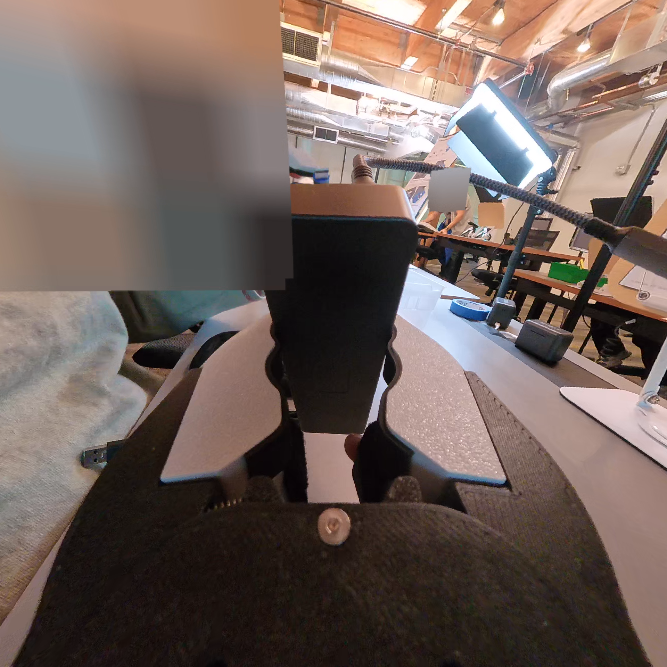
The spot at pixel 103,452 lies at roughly 8.0 inches from the camera.
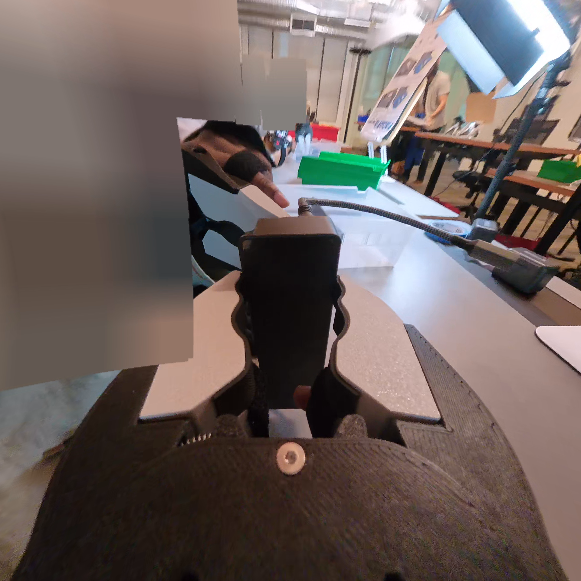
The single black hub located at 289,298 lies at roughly 5.0 inches from the camera.
